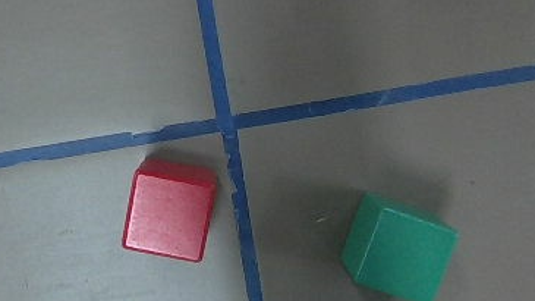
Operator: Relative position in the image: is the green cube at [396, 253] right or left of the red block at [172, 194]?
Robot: right
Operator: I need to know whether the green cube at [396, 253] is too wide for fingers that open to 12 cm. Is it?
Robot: nope
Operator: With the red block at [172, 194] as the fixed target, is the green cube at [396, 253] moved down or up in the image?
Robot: up
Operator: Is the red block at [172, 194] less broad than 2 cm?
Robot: nope
